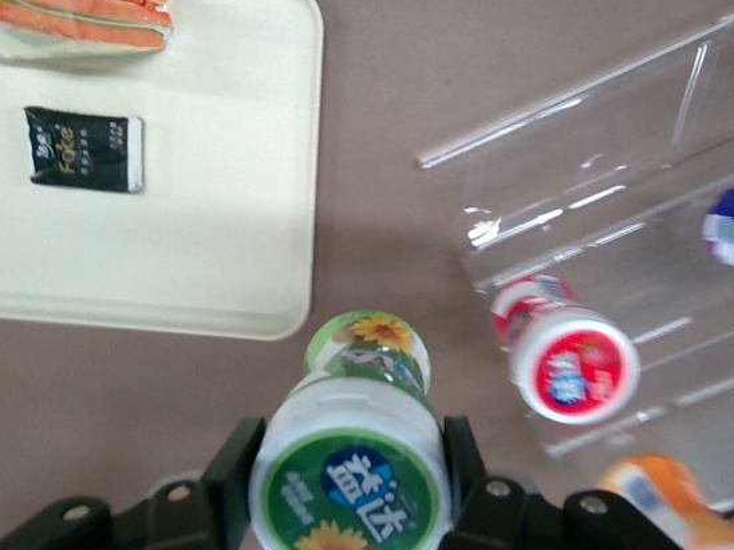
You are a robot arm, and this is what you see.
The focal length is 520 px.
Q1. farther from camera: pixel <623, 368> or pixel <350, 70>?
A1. Pixel <350, 70>

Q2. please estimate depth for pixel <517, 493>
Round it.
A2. 10 cm

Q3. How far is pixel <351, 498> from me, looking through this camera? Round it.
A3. 13 cm

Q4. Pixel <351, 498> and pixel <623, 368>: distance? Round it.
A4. 17 cm

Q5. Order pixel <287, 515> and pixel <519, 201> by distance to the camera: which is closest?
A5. Pixel <287, 515>

